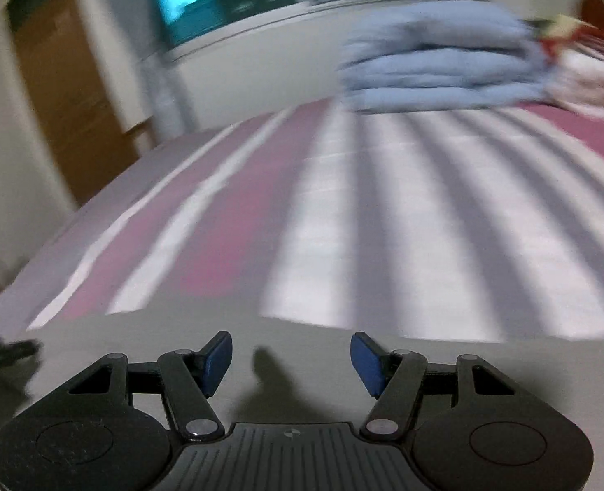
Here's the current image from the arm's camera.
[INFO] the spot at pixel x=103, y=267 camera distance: 38.1 cm
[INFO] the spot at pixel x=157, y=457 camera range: 4.2 cm
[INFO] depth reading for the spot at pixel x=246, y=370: 18.5 cm
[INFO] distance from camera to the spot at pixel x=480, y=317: 17.3 cm
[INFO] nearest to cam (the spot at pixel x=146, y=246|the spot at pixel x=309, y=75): The spot at pixel x=146, y=246
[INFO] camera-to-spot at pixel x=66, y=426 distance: 4.2 cm
